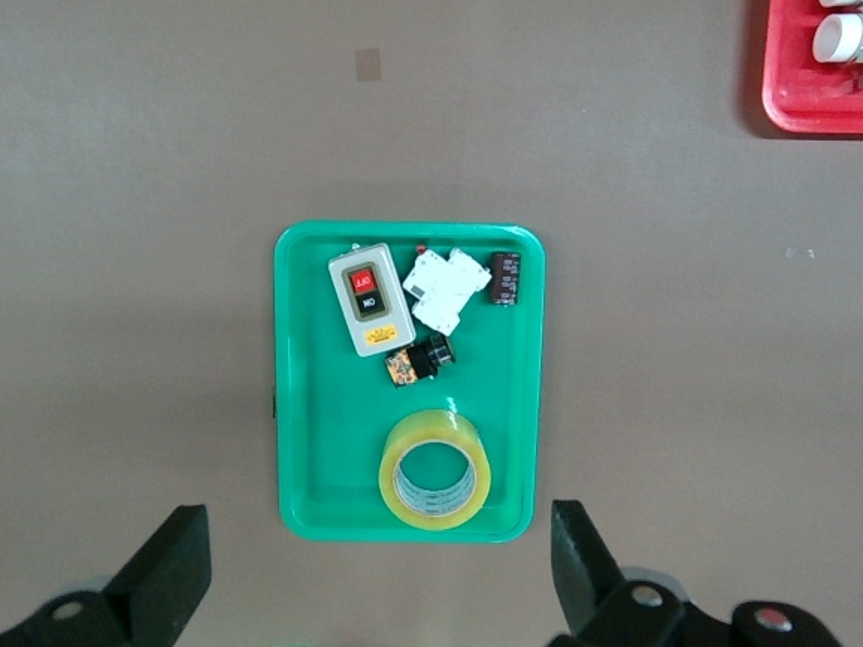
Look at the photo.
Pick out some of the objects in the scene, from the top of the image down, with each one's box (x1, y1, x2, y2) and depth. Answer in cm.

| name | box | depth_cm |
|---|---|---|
| green plastic tray | [275, 221, 545, 542] | 60.9 |
| white circuit breaker | [403, 248, 491, 336] | 55.2 |
| yellow tape roll | [379, 409, 491, 530] | 58.6 |

